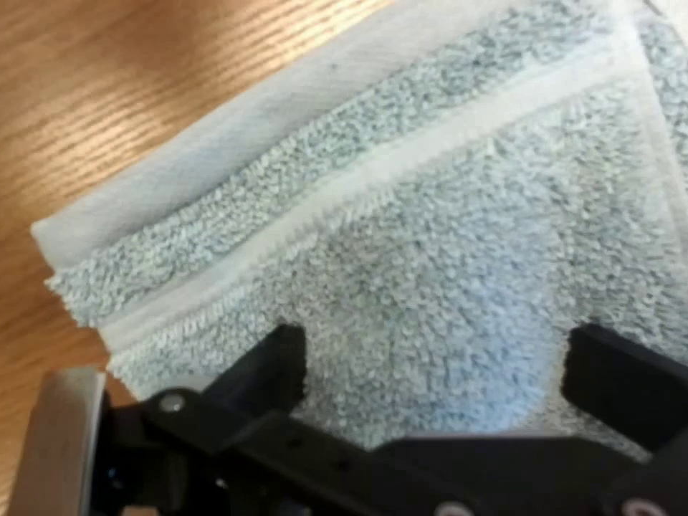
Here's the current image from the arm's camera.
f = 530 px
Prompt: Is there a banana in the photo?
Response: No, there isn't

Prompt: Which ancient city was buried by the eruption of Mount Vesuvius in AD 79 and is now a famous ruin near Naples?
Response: Pompeii

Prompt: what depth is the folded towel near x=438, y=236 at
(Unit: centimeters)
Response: 14.6 cm

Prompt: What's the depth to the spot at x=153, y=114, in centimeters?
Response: 15.3 cm

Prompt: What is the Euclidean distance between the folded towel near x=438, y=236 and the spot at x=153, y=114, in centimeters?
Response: 9.0 cm

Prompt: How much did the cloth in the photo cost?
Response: The photo can't tell

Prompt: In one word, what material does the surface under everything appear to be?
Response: Wood

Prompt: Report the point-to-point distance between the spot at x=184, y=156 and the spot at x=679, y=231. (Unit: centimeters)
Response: 13.9 cm

